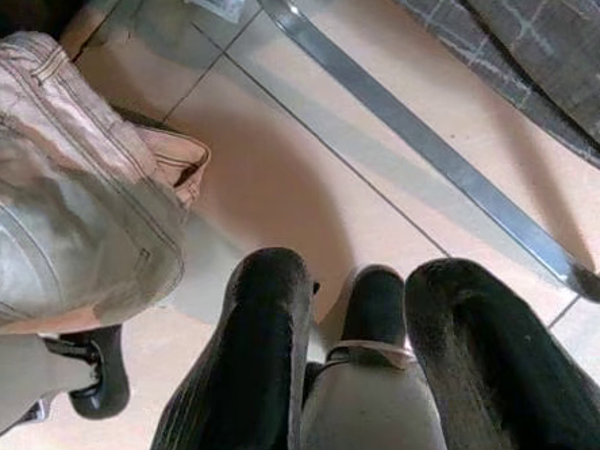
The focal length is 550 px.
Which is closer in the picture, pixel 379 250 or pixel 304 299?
pixel 304 299

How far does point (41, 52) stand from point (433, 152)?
15.84 inches

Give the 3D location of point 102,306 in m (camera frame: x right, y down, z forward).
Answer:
(-0.160, 0.065, 0.443)

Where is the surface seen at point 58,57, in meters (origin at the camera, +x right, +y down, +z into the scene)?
(-0.201, -0.139, 0.464)

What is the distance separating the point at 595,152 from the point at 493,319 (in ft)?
0.726

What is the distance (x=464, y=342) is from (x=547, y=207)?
0.589 m

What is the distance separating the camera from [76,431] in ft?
2.262

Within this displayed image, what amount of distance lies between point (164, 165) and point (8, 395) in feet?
1.024

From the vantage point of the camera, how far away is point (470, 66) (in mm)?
270

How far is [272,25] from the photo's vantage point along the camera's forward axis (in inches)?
25.59

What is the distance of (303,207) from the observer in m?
0.645

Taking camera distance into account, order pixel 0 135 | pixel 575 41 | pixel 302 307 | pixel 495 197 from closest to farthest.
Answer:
1. pixel 302 307
2. pixel 575 41
3. pixel 0 135
4. pixel 495 197

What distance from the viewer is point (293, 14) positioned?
2.111 feet

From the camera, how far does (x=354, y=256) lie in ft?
2.088

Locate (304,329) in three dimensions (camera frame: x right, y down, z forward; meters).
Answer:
(0.001, 0.016, 0.086)

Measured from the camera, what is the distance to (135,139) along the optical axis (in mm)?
528

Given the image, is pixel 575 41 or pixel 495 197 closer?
pixel 575 41

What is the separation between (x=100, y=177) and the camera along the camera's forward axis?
17.78 inches

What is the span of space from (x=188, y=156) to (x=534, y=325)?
1.966ft

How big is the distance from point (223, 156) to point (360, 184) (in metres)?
0.167

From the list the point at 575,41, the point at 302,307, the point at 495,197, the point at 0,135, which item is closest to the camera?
the point at 302,307

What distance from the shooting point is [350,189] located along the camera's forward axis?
25.06 inches

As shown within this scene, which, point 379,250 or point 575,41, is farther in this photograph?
point 379,250
